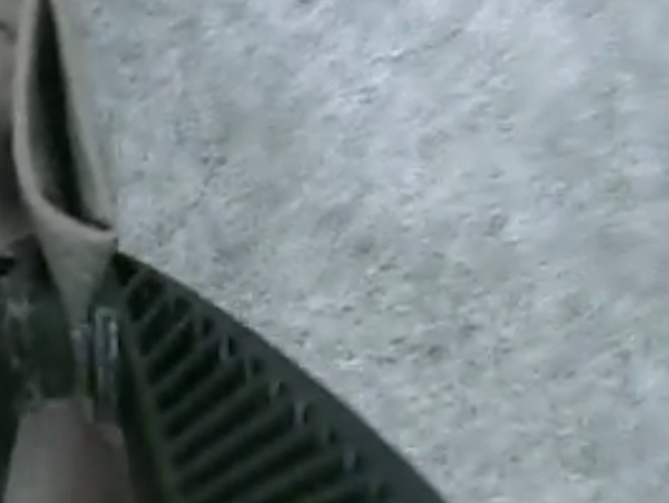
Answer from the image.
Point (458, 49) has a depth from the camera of 0.203 m.
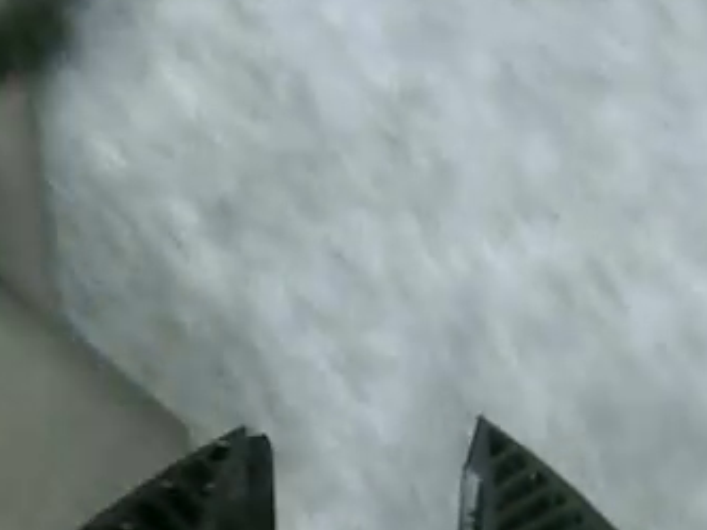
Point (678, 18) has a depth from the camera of 0.149 m.
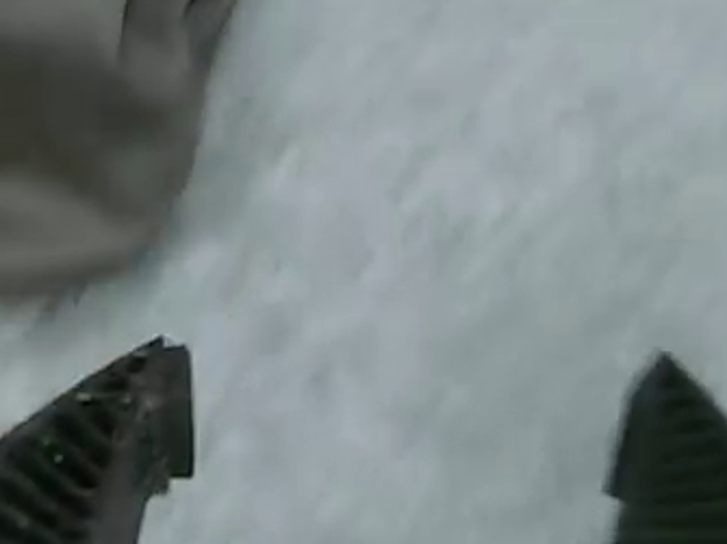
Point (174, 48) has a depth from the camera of 0.282 m.
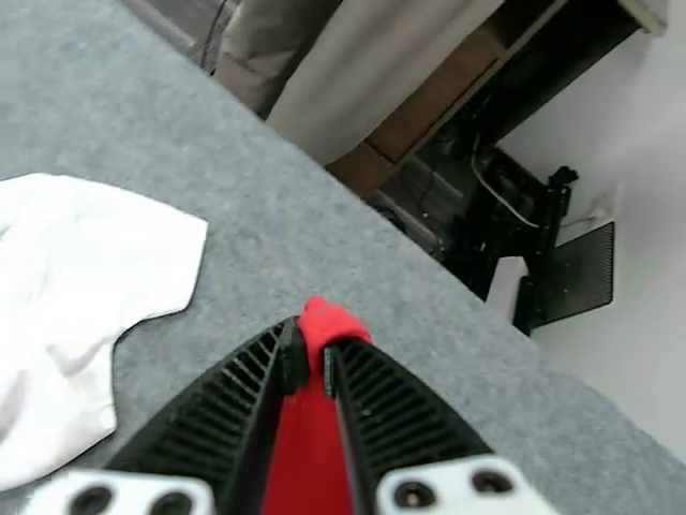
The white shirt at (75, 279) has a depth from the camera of 0.346 m.
